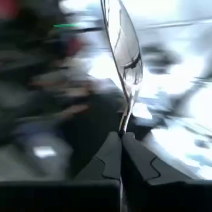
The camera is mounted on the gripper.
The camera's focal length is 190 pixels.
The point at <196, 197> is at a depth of 36 mm.
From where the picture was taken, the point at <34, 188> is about 35 mm away.
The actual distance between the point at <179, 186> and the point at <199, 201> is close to 5 mm.
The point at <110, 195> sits 36 mm from the camera.
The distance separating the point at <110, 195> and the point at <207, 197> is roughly 18 mm.
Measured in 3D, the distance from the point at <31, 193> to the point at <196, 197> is 31 mm.
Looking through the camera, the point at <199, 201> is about 36 mm away.
